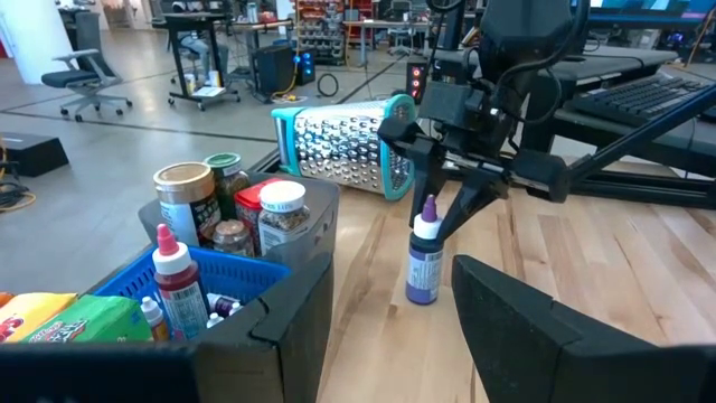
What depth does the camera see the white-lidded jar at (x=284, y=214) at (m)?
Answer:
0.356 metres
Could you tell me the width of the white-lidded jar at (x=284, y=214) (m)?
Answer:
0.048 metres
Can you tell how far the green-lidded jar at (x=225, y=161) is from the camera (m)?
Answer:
0.430 metres
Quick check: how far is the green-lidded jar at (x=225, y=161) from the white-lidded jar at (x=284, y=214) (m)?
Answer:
0.129 metres
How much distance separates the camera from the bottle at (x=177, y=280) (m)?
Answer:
0.296 metres
